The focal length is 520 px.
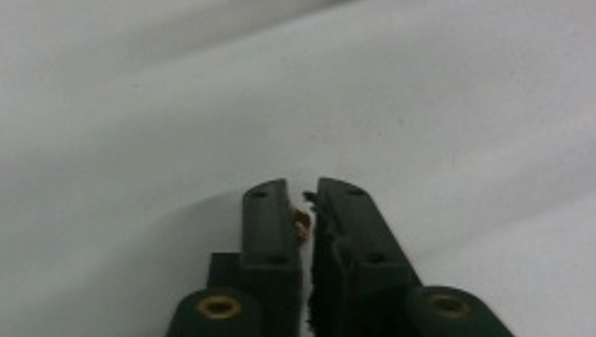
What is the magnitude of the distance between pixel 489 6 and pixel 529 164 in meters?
0.046

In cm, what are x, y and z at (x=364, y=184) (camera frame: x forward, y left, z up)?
(12.7, -1.6, -0.4)

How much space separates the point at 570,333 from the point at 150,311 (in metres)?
0.094

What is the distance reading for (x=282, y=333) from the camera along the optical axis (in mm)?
76

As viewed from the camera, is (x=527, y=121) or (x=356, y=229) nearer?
(x=356, y=229)

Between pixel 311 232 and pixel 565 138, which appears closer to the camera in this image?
pixel 311 232

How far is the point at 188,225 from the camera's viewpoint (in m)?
0.121

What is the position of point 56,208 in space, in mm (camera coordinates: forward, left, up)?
(119, 58, -9)

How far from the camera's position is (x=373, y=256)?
80 mm

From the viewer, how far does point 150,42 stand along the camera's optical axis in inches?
5.39

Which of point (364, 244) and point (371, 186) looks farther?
point (371, 186)

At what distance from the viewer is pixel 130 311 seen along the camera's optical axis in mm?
112

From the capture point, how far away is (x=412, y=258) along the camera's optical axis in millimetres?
122

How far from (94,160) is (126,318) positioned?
0.130 ft

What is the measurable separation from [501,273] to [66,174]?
4.14 inches

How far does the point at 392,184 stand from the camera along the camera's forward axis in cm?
12.8

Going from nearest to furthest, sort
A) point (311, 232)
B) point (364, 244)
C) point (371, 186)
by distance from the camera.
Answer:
point (364, 244), point (311, 232), point (371, 186)

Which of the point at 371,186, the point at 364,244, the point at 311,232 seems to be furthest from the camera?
the point at 371,186

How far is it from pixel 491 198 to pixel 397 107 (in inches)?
1.25

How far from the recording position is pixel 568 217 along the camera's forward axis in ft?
0.421

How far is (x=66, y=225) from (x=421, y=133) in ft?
0.292

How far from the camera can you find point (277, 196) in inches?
3.86

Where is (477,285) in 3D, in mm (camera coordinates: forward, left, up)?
(121, -40, -27)
